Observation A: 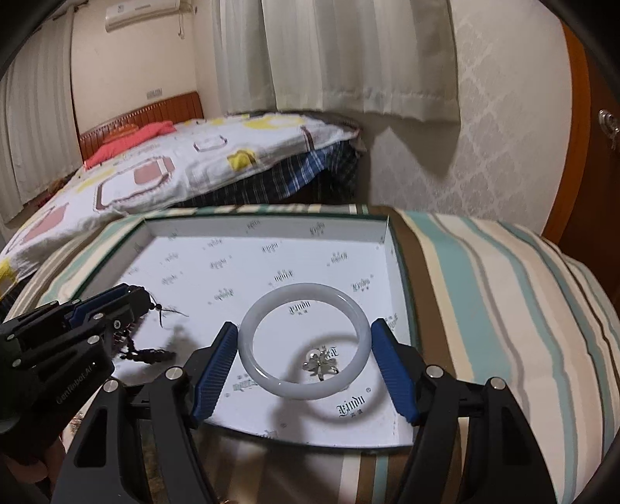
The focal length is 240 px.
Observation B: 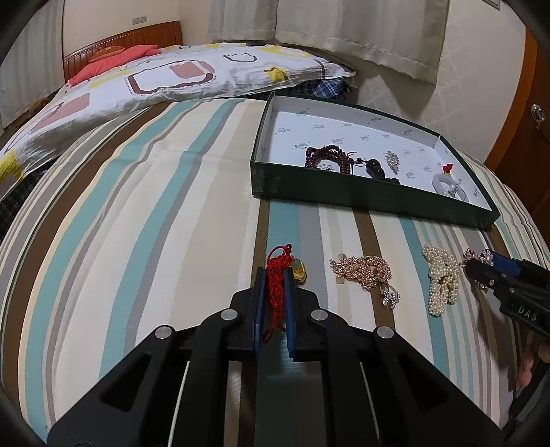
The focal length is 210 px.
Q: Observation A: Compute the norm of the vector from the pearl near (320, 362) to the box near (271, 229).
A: 162 mm
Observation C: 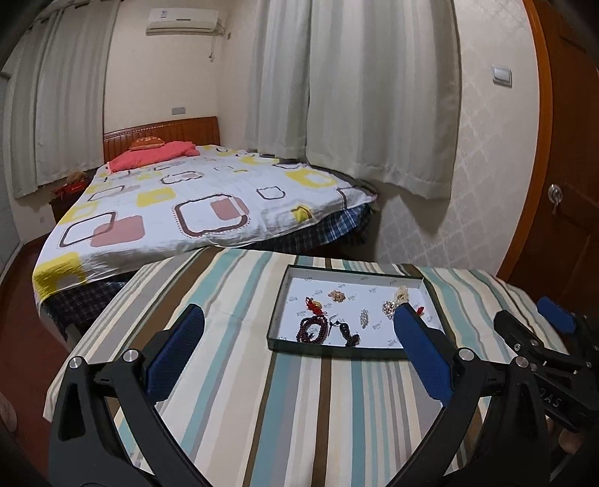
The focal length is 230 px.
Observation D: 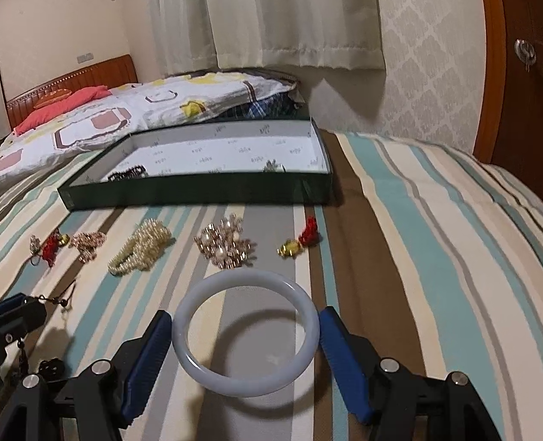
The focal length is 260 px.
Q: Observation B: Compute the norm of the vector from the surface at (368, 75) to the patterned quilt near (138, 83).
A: 918 mm
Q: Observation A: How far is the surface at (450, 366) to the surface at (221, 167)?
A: 667 mm
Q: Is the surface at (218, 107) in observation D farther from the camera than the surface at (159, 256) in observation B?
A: yes
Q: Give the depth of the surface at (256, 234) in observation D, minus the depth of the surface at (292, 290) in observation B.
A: 129 mm
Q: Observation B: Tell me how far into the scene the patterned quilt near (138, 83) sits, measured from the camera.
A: 391 mm
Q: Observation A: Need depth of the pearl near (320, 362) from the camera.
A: 155 mm
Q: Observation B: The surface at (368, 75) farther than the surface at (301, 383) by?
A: 641 mm
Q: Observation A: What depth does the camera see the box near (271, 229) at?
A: 265 mm
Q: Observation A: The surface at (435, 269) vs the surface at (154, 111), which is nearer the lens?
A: the surface at (435, 269)
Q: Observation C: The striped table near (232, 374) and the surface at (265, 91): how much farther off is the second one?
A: 1053 mm
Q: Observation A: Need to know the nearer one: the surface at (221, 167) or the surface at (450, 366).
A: the surface at (450, 366)
